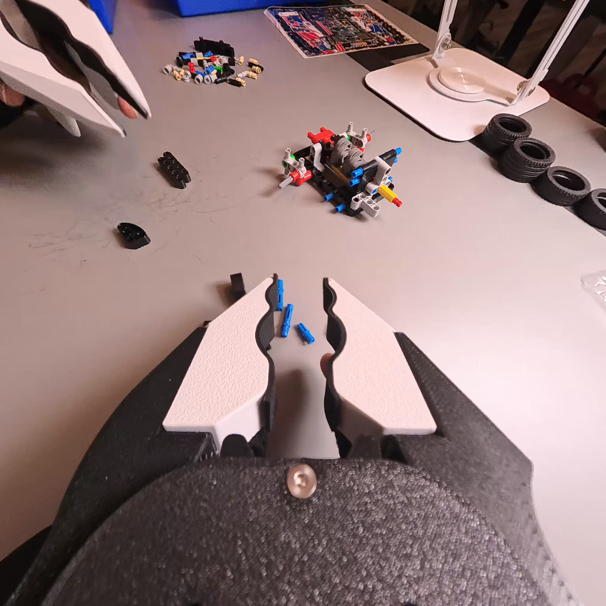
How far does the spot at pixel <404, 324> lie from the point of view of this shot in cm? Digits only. 18.5
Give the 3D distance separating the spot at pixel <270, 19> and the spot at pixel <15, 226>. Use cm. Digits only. 48.1
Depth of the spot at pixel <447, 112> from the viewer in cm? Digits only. 31.3
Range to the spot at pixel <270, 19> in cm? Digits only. 41.0
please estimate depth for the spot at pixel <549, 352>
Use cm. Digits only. 18.2
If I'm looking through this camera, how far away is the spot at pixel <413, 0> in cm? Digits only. 199.4
